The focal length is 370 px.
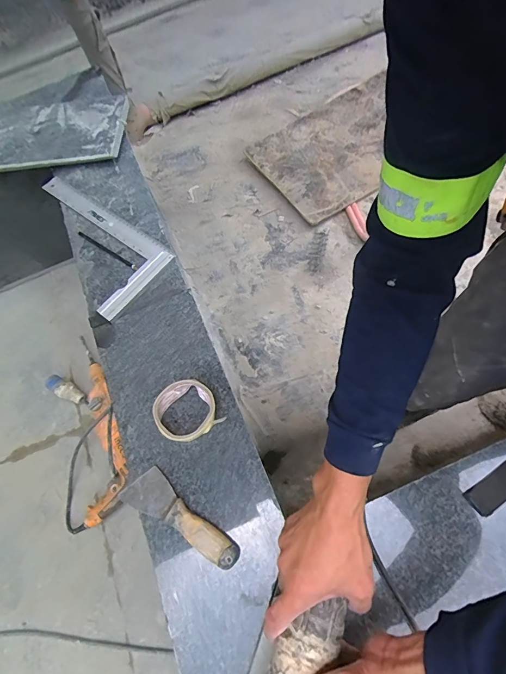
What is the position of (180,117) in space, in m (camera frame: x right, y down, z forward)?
(-0.361, -1.101, 1.839)

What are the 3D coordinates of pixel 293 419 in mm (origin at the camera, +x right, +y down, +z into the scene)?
(122, 248, 1102)

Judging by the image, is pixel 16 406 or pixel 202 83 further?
pixel 202 83

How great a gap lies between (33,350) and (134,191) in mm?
665

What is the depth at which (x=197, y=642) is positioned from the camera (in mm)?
430

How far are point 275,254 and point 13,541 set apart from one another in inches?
46.13

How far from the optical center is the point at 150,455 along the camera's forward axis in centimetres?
52.4

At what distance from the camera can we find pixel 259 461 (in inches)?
19.92

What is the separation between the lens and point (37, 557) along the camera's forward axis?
2.942ft

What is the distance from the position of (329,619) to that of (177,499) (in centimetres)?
22.3

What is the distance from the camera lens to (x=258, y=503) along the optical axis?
1.593ft

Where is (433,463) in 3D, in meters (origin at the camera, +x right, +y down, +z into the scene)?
(0.498, 0.350, 1.011)

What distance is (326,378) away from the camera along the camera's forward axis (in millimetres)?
1138

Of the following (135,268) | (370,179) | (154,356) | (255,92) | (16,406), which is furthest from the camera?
(255,92)

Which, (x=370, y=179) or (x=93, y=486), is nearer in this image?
(x=93, y=486)

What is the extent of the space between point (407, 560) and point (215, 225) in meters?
1.33

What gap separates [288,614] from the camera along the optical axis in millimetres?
364

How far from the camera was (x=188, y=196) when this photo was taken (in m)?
1.60

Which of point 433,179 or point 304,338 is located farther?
point 304,338

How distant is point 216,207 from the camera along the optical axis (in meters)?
1.54

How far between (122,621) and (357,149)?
5.647 ft

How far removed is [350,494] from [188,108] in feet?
6.62

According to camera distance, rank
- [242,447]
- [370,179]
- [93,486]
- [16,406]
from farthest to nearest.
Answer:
[370,179], [16,406], [93,486], [242,447]
